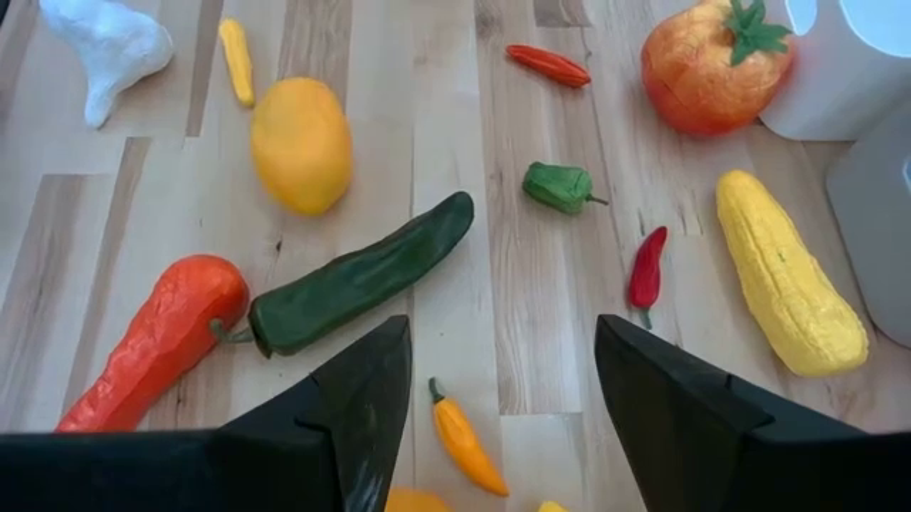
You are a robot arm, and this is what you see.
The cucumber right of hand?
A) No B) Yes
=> A)
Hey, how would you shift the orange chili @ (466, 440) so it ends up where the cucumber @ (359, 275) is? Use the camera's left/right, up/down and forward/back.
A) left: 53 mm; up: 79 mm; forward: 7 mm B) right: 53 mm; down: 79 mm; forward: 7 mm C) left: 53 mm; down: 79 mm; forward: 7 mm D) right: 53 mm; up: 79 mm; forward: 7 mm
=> A)
